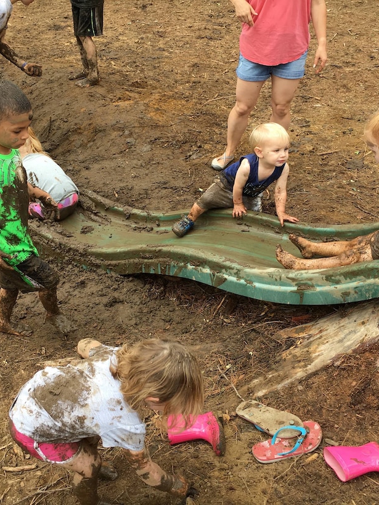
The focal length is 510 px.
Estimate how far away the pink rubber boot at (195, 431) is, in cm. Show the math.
Endpoints: (167, 433), (224, 433)
Physical size ≈ 31.4 cm
Size in pixels = 224 − 167 = 57 px
Distance = focal length × physical size / size in pixels = 510 × 31.4 / 57 = 280.9 cm
